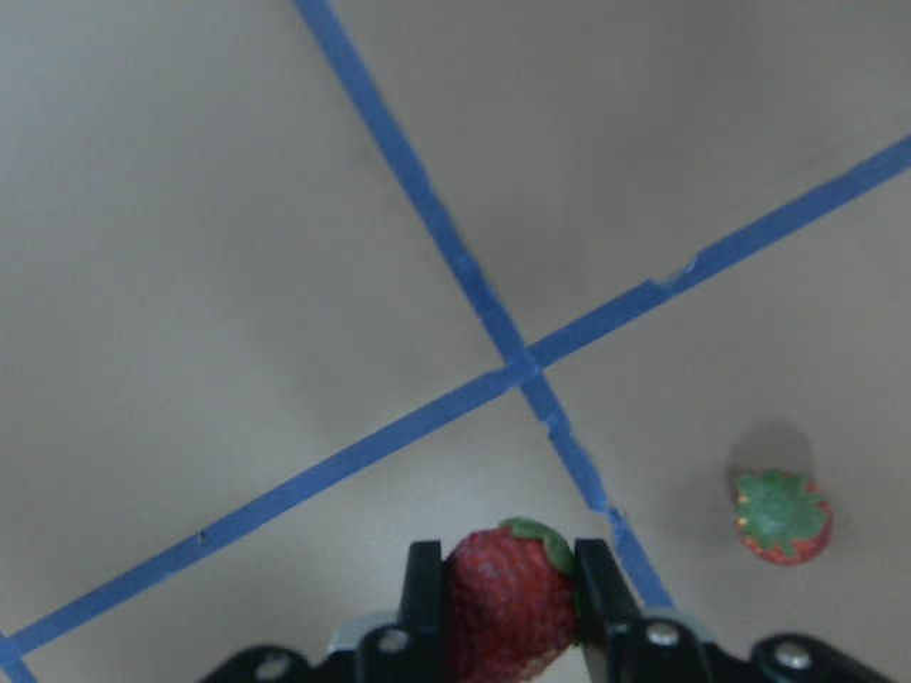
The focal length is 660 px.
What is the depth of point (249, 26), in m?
0.22
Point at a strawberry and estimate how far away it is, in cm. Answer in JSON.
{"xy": [507, 575], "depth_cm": 13.5}
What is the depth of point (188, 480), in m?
0.24
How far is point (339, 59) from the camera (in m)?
0.22
